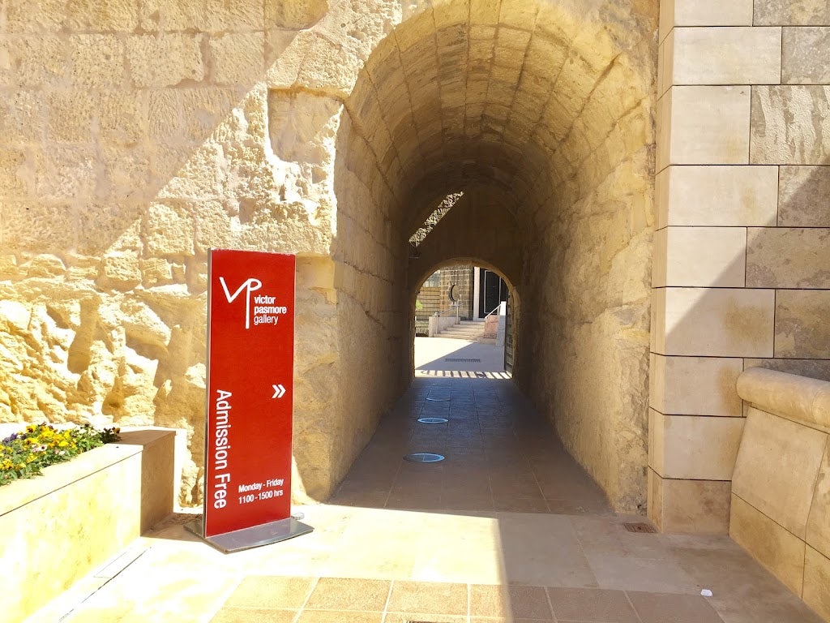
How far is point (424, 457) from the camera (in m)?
5.320
